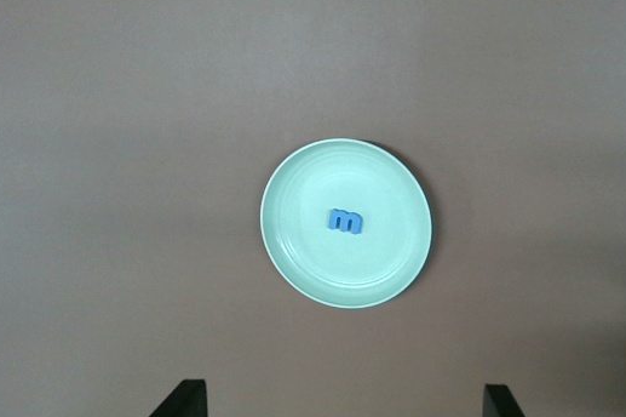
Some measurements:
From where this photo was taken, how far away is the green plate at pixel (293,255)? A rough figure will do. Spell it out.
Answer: Five hundred seventy-two millimetres
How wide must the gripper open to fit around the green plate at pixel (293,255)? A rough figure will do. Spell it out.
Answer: Two hundred millimetres
